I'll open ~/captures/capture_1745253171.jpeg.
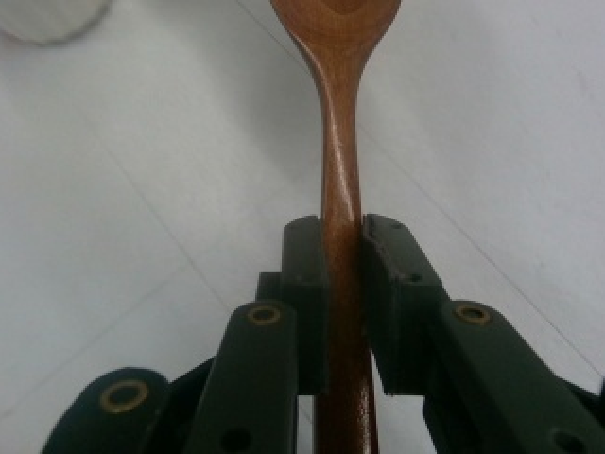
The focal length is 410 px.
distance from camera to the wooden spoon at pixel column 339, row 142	4.0 inches
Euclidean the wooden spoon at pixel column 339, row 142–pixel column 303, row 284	1.7 inches
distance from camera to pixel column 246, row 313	2.8 inches
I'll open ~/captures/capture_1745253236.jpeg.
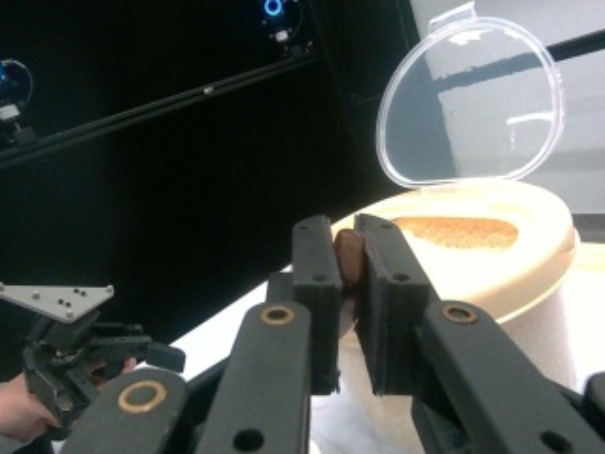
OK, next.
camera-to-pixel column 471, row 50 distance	12.3 inches
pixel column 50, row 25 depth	40.3 inches
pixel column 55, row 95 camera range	41.0 inches
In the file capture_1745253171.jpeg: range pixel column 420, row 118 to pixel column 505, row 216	2.1 inches
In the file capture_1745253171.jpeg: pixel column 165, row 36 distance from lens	7.7 inches
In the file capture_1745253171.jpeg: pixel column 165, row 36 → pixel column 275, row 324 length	7.0 inches
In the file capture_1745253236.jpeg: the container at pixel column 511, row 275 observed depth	8.4 inches
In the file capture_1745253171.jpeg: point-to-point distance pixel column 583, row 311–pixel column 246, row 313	5.8 inches
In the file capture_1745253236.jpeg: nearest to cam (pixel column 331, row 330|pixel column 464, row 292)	pixel column 331, row 330
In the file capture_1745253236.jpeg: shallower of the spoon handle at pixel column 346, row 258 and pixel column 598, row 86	the spoon handle at pixel column 346, row 258
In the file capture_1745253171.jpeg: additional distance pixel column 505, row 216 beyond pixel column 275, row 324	3.8 inches
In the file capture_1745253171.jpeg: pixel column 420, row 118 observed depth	7.0 inches
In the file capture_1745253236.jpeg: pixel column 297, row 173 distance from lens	58.7 inches
